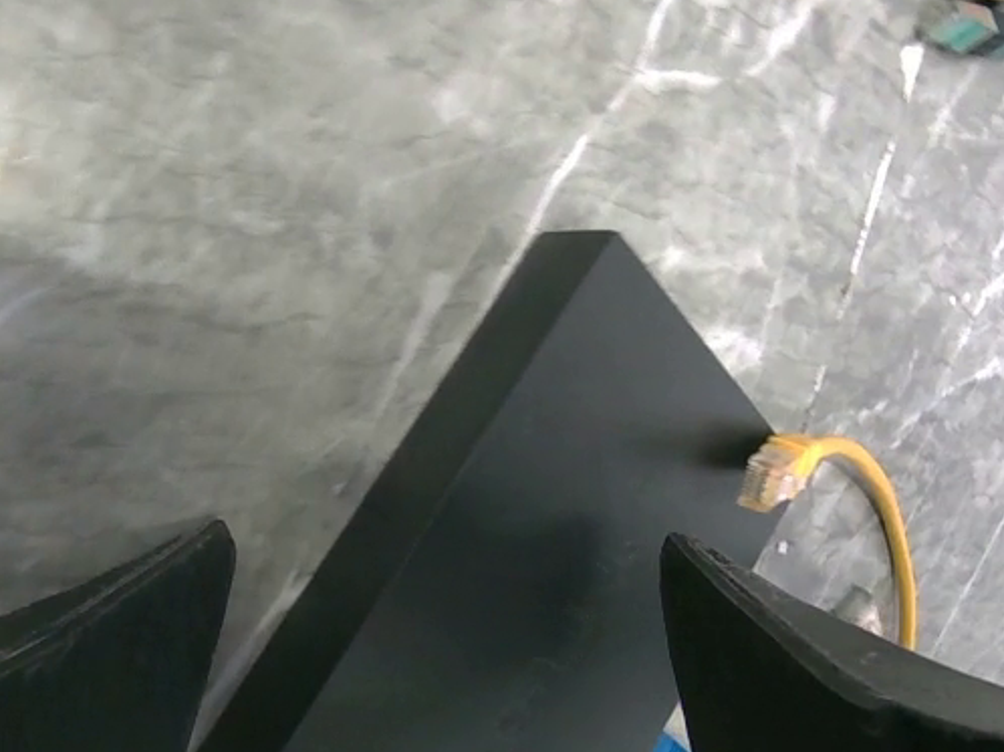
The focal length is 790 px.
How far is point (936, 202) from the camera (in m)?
0.274
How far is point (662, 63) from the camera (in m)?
0.191
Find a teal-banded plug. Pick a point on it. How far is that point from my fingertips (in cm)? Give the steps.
Where the fingertips would meet: pixel (441, 549), depth ≈ 14.9 cm
Teal-banded plug: pixel (956, 27), depth ≈ 25.7 cm
Ahead = object depth − fingertip depth = 25.7 − 14.9 = 10.8 cm
Right of the fingertips ≈ 16.6 cm
Down from the fingertips ≈ -15.9 cm
Total distance = √(ahead² + right² + down²) = √(10.8² + 16.6² + (-15.9)²) = 25.4 cm
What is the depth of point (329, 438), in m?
0.162
